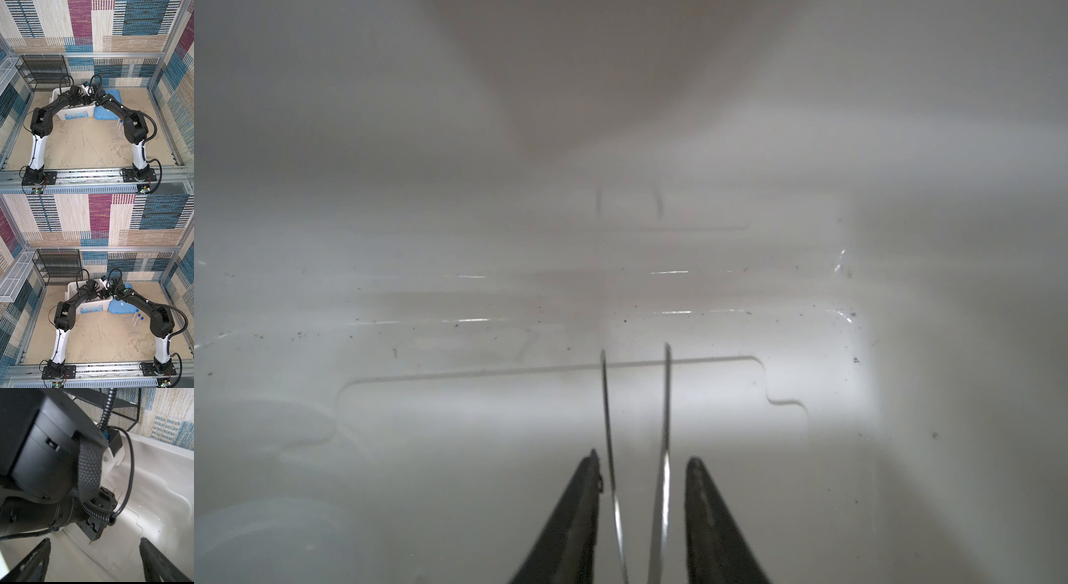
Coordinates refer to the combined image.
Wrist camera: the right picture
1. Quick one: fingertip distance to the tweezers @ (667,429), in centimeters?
My estimate: 5.0 centimeters.
